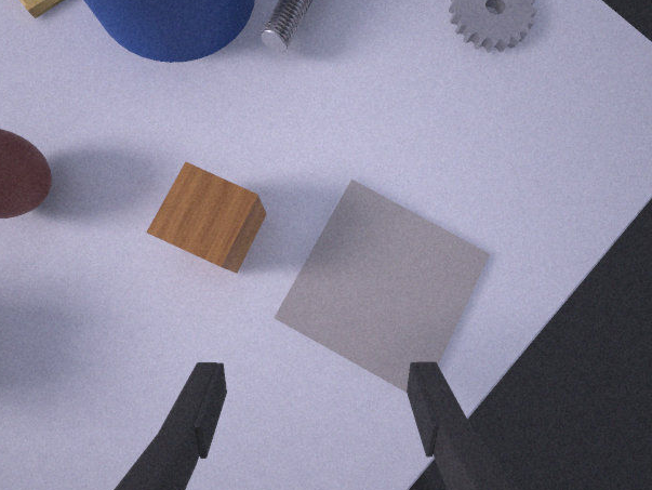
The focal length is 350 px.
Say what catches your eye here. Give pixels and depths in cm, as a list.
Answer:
- gear (490, 24): 21.2 cm
- tile (383, 286): 18.8 cm
- block (209, 217): 15.5 cm
- ball (9, 174): 15.6 cm

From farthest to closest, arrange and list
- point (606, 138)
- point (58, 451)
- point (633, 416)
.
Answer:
point (633, 416), point (606, 138), point (58, 451)

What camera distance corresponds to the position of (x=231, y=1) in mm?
188

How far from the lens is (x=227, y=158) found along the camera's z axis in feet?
0.648

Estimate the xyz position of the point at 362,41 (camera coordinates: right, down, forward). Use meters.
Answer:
(0.022, -0.123, 0.214)

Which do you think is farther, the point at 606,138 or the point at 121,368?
the point at 606,138

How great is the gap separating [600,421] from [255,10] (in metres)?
1.259

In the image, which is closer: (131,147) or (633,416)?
(131,147)

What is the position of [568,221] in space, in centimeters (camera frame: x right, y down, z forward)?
(13.8, -1.3, 20.3)

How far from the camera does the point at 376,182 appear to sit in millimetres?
200

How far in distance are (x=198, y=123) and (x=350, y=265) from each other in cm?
11.7

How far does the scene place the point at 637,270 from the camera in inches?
41.05

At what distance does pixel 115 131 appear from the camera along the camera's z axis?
0.196 meters

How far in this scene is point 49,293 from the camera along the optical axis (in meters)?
0.181

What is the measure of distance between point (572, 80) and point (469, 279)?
14.2 centimetres

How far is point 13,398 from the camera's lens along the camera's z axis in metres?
0.172

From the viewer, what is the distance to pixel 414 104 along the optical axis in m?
0.209

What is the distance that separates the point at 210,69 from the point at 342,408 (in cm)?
20.2
